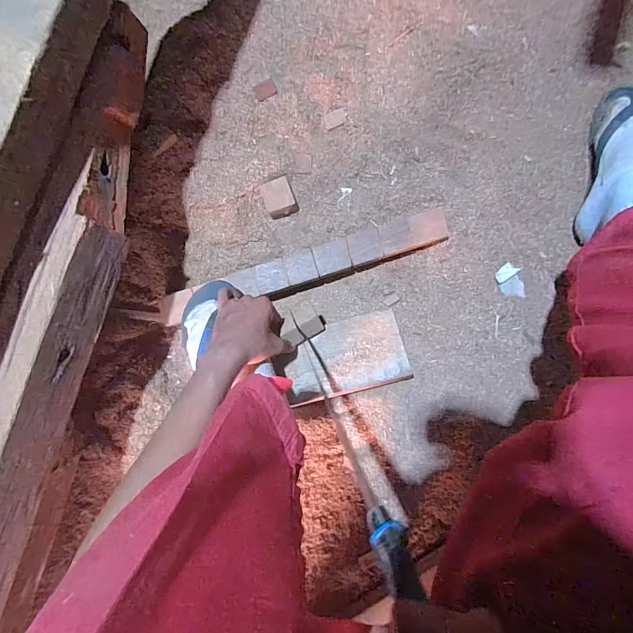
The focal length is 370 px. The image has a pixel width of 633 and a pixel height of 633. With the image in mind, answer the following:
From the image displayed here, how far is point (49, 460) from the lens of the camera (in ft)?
1.563

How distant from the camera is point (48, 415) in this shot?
1.497ft

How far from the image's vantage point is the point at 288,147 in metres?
0.677

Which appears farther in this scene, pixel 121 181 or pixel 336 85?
pixel 336 85

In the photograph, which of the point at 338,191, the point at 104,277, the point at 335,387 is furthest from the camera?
the point at 338,191

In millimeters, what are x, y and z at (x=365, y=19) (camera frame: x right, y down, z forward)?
(91, -553, 692)

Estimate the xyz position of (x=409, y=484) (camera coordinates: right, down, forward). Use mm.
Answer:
(153, 276, 610)

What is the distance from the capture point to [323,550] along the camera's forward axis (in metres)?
0.610

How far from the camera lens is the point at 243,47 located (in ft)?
2.276

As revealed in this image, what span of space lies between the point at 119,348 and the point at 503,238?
0.699m

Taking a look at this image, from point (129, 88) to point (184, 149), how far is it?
16.9cm

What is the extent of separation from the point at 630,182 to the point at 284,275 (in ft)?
1.690

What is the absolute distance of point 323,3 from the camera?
701 mm

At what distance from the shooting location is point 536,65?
25.76 inches

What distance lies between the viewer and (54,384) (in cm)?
45.4

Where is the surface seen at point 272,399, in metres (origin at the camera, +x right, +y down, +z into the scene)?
(-0.042, 0.078, 0.353)

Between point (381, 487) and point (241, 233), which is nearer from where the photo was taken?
point (381, 487)

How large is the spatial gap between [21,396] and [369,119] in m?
0.665

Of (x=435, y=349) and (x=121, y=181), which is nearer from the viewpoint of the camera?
(x=121, y=181)

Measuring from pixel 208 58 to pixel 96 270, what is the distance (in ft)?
1.566

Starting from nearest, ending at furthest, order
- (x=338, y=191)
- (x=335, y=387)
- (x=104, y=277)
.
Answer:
1. (x=104, y=277)
2. (x=335, y=387)
3. (x=338, y=191)

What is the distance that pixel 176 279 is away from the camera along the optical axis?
696 millimetres

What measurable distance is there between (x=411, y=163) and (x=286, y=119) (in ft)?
0.799
